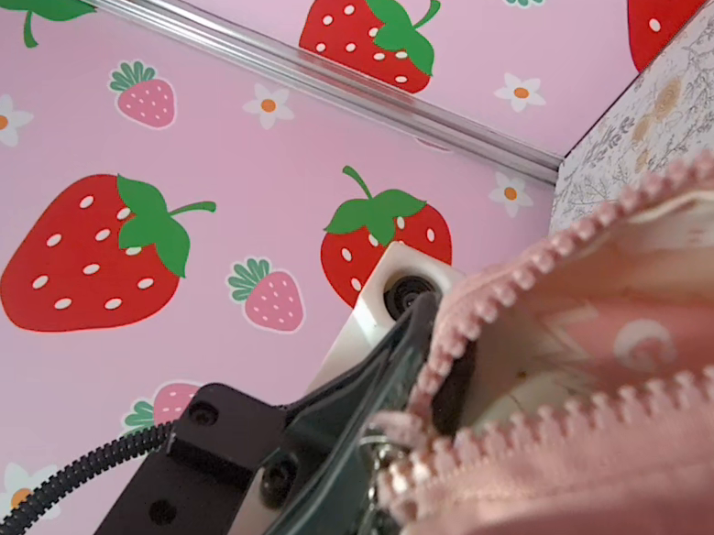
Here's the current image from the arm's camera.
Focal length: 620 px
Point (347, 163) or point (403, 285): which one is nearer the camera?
point (403, 285)

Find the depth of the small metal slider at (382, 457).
about 101 mm

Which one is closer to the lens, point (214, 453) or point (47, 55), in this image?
point (214, 453)

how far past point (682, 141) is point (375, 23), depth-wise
about 238 mm

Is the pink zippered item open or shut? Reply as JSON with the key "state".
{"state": "open"}

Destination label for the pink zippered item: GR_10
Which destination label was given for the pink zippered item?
GR_10

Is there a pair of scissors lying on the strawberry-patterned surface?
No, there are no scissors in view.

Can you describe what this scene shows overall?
A dark gripper with a black ribbed cable is next to a pink item with a zipper. Behind them is a pink surface printed with strawberries and white flowers, with a clear strip running across it and a pale floral-patterned surface at the right.

